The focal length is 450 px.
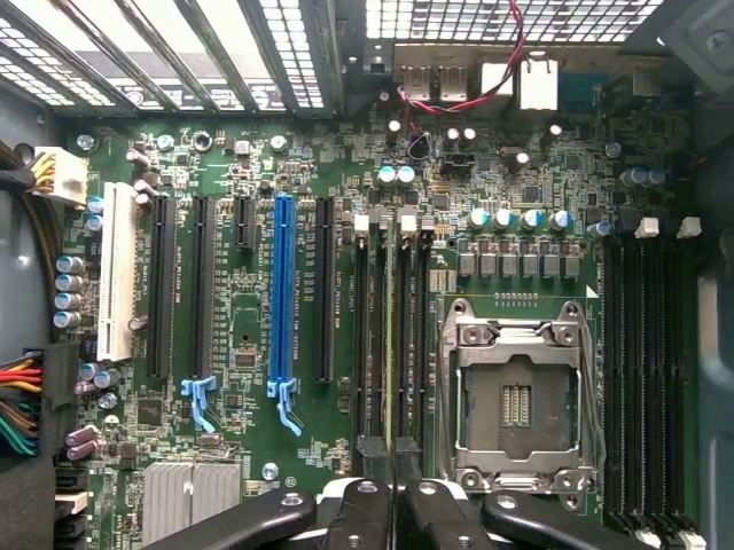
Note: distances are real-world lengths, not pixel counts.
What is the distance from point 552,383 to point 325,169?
0.157m

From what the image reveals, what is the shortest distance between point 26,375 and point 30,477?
4.3cm

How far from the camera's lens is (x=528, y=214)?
222mm

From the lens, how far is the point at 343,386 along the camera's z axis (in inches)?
8.91

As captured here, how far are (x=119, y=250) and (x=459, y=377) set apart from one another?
0.176 metres

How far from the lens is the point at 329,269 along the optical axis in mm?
223

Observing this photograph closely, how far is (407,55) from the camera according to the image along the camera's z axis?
20.6cm

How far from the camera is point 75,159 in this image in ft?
0.726

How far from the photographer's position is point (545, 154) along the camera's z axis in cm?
23.1

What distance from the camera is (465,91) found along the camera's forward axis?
8.52 inches

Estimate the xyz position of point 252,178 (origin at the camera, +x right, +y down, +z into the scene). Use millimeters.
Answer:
(-58, -53, 232)

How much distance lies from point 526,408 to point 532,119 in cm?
14.1

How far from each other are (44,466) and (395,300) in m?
0.174

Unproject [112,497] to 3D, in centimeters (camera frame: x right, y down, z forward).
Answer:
(-12.7, 11.0, 22.5)

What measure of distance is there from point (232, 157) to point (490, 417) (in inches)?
7.30

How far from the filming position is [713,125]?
0.216m

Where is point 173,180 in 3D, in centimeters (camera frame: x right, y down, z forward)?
(-9.9, -5.2, 23.2)

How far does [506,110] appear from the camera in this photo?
0.219 meters
